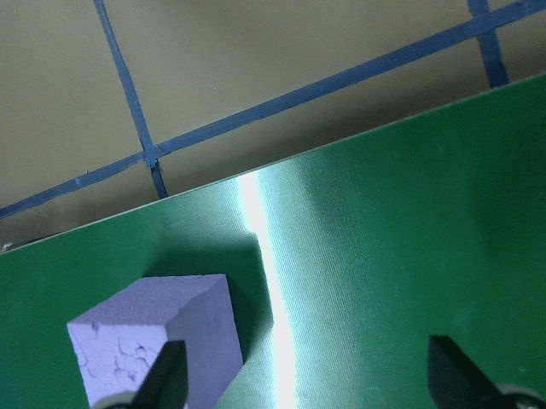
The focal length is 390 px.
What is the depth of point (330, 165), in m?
0.195
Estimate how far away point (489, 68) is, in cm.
22.9
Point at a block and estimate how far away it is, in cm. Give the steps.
Location: (118, 338)
Endpoints: (73, 347), (237, 340)
Size in the image = sqrt((237 - 73)^2 + (347 - 340)^2) = 164 px
Physical size: about 8.3 cm
Distance from the camera = focal length * physical size / size in the image = 390 * 8.3 / 164 = 19.7 cm
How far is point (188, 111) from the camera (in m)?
0.294
